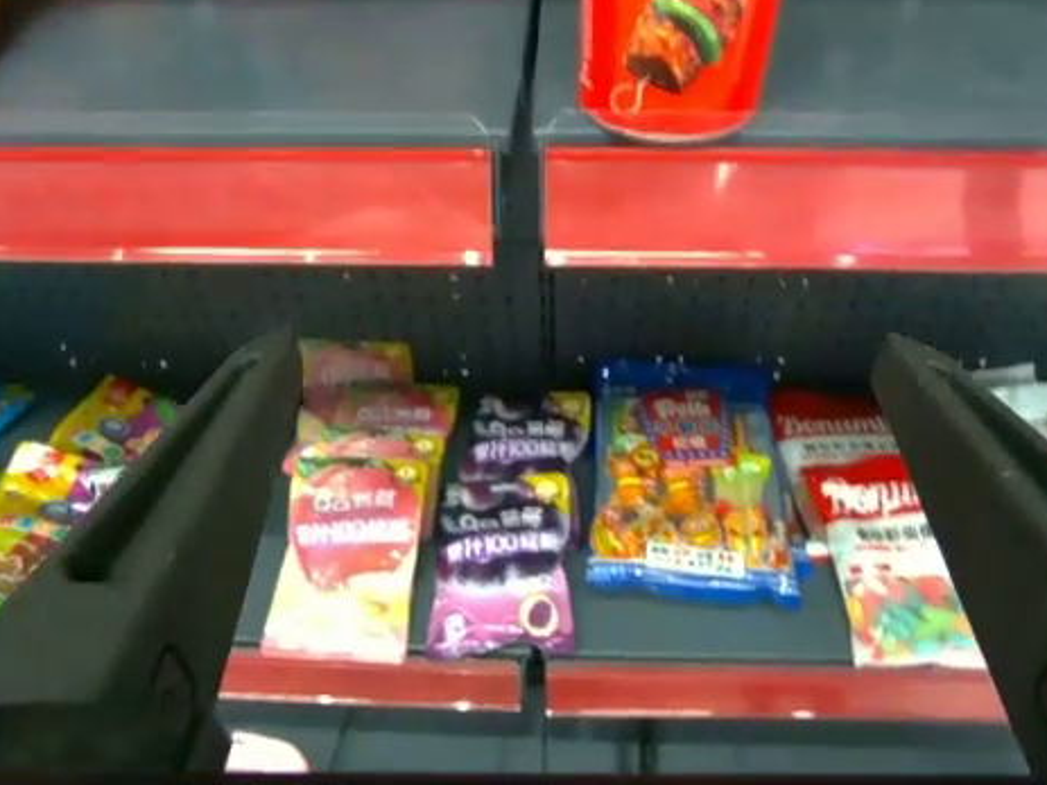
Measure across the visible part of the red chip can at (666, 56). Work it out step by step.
Real size ~ 6.1 cm
Endpoints: (582, 56), (767, 56)
Size in pixels = 767 - 582 = 185 px
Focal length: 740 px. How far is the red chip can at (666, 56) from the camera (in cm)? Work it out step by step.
Distance from the camera = focal length * real size / size in pixels = 740 * 6.1 / 185 = 24.4 cm
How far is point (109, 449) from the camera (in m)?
0.677
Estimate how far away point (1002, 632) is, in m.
0.092
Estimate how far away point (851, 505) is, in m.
0.587
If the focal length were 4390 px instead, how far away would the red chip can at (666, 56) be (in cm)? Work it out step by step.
Distance from the camera = focal length * real size / size in pixels = 4390 * 6.1 / 185 = 144.8 cm
